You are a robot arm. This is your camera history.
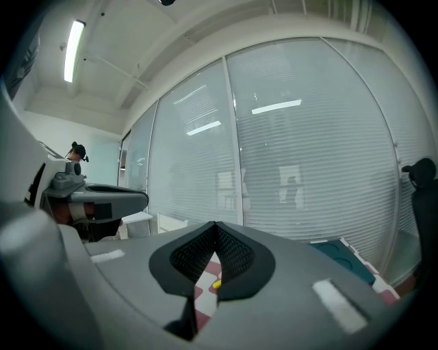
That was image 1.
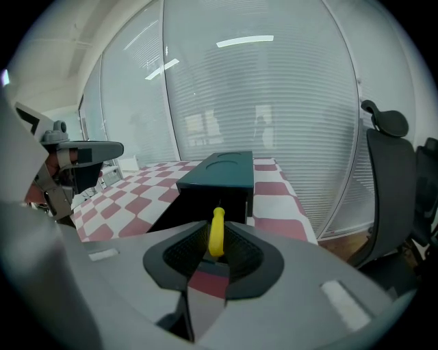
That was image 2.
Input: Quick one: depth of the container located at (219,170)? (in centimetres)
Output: ~21 cm
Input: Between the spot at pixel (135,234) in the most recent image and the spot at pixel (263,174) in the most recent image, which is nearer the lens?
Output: the spot at pixel (135,234) in the most recent image
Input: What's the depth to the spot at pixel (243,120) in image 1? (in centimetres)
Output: ~58 cm
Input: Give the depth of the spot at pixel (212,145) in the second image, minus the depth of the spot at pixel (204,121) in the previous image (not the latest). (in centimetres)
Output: -18 cm
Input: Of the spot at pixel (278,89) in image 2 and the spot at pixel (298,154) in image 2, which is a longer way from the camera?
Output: the spot at pixel (298,154) in image 2
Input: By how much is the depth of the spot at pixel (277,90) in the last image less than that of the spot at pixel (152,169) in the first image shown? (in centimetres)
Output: 66 cm
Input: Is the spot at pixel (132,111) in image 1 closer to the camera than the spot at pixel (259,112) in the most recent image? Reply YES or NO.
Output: NO
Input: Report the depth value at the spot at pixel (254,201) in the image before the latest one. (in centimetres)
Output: ~52 cm
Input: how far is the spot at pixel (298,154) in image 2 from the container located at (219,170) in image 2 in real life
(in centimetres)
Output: ~46 cm
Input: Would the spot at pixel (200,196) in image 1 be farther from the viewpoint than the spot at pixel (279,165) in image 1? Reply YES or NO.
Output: YES
